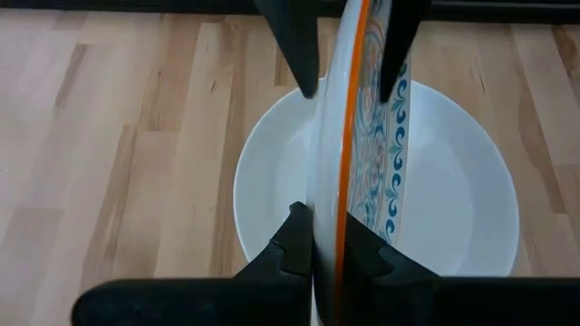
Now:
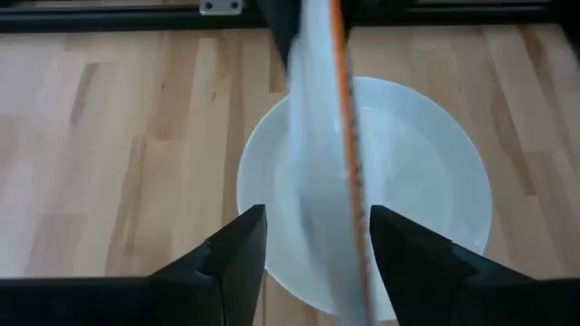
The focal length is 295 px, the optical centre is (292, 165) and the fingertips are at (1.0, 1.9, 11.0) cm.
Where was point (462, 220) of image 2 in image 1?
[485, 235]
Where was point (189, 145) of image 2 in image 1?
[184, 138]
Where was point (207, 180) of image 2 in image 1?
[202, 178]
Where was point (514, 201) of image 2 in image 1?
[542, 218]
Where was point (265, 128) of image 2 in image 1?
[269, 123]
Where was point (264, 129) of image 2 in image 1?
[267, 124]
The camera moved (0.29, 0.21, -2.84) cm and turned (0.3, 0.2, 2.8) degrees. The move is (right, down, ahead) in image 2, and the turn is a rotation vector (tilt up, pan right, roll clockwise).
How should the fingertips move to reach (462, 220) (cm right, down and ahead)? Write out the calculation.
Same point in image 1: (485, 235)
Lens distortion: small
With the camera's turn undone = (485, 235) rotated by (-0.3, -0.2, -2.8) degrees = (487, 227)
Parallax in x = 487 − 462 = 25 px
Pixels from centre = 487 − 292 = 195 px
Depth = (focal length × move right − pixels from centre × move ahead) / parallax = (295 × 0.29 − 195 × (-2.84)) / 25 = (85.55 − (-553.8)) / 25 = 639.35 / 25 = 25.6 cm
Right of the camera = (x − centre x) × depth / focal length = (462 − 292) × 25.6 / 295 = 14.8 cm
Down from the camera = (y − centre y) × depth / focal length = (220 − 165) × 25.6 / 295 = 4.8 cm
Offset = (right, down, depth) − fingertips = (14.8, 4.8, 25.6) − (1.0, 1.9, 11.0) = (13.8, 2.9, 14.6) cm
Between the fingers? no
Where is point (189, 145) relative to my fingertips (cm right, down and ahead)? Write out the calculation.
Same point in image 1: (184, 138)
Lens distortion: small
With the camera's turn undone = (184, 138) rotated by (-0.3, -0.2, -2.8) degrees = (182, 145)
Parallax in x = 182 − 189 = -7 px, too small to triangulate
Depth by eye ≈ 30.4 cm
Right of the camera = (x − centre x) × depth / focal length = (189 − 292) × 30.4 / 295 = -10.6 cm
Down from the camera = (y − centre y) × depth / focal length = (145 − 165) × 30.4 / 295 = -2.1 cm
Offset = (right, down, depth) − fingertips = (-10.6, -2.1, 30.4) − (1.0, 1.9, 11.0) = (-11.6, -4.0, 19.4) cm
Between the fingers? no
